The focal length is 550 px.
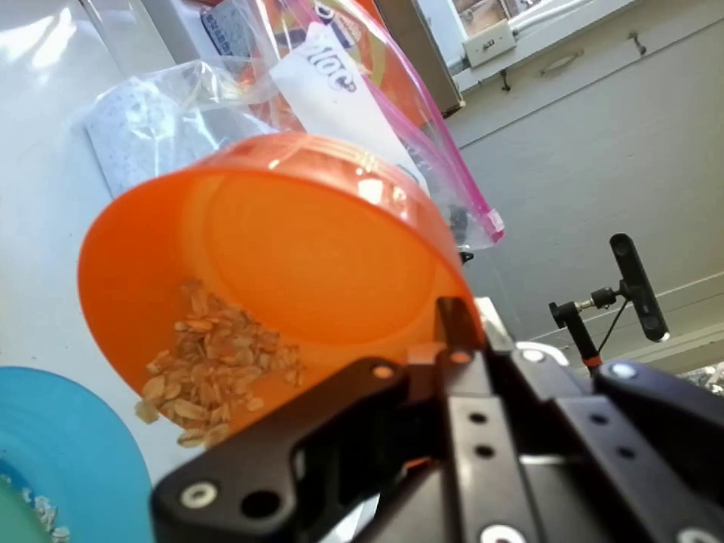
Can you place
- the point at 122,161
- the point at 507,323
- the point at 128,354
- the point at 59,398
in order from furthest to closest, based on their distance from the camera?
the point at 507,323 > the point at 122,161 > the point at 59,398 > the point at 128,354

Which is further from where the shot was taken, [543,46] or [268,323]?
[543,46]

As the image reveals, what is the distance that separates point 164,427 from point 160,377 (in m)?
0.170

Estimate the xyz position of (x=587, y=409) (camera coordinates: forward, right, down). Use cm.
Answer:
(10.0, 4.0, 2.5)

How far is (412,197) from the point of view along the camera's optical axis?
143mm

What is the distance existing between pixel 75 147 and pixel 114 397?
0.169 meters

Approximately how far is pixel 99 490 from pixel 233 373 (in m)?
0.109

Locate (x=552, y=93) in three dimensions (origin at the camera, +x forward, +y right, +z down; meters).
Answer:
(1.314, 0.450, -0.423)

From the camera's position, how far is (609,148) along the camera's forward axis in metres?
1.328

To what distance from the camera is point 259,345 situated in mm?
201

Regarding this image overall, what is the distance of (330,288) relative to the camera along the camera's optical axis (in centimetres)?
19.5

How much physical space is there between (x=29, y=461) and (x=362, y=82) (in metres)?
0.256

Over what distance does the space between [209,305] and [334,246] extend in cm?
5.1

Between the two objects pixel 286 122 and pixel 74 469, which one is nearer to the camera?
pixel 74 469

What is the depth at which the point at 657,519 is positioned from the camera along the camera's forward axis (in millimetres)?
72

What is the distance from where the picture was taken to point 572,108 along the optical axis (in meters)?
1.315

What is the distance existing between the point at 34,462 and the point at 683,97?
1441 millimetres

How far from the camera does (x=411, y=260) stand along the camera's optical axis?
0.598 feet

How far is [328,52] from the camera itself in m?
0.329

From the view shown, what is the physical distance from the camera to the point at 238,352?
0.195m

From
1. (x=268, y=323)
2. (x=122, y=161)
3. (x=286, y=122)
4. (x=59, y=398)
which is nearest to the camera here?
(x=268, y=323)

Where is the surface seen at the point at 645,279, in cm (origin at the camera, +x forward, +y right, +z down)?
(79.7, 40.7, 1.1)
